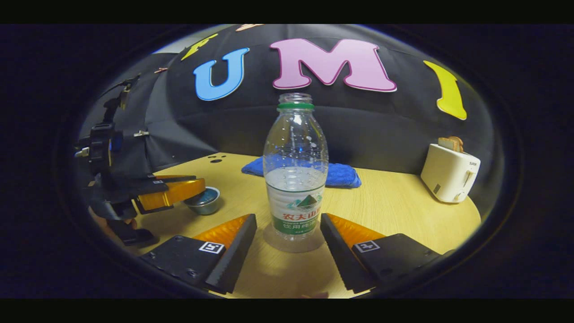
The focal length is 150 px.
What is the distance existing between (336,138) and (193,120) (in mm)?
688

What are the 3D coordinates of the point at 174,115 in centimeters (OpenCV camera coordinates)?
(-58.5, -36.8, 56.3)

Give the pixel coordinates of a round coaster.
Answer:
(293,242)

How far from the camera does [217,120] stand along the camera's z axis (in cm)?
63.2

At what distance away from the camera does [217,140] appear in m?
0.677

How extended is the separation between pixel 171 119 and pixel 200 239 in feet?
2.715

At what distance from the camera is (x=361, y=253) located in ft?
0.221

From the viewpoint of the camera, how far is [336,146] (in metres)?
0.548

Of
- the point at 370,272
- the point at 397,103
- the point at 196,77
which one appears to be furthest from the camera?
the point at 196,77

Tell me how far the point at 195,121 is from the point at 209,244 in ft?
2.513

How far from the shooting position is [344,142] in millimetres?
533

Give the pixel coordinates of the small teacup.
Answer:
[203,205]

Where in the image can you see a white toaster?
[450,177]

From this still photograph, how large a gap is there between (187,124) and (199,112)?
0.100 meters

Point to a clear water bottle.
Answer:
(294, 180)

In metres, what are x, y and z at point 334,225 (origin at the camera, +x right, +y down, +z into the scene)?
(0.046, 0.051, 0.122)

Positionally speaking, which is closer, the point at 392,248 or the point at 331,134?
the point at 392,248

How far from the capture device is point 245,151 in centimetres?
71.4

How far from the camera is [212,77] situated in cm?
52.2

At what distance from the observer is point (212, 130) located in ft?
2.137

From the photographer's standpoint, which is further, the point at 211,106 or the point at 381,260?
the point at 211,106
